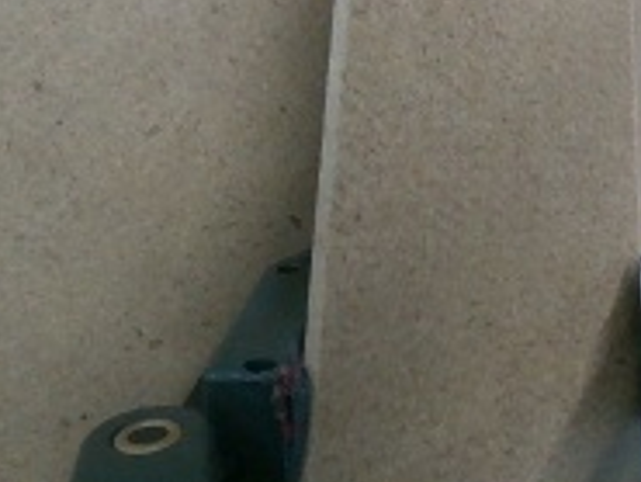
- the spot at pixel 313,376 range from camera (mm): 76
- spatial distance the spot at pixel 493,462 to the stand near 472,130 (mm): 38
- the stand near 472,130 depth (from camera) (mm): 87
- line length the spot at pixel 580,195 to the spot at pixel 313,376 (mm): 40
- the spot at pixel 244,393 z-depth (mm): 72
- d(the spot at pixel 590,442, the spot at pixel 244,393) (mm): 40
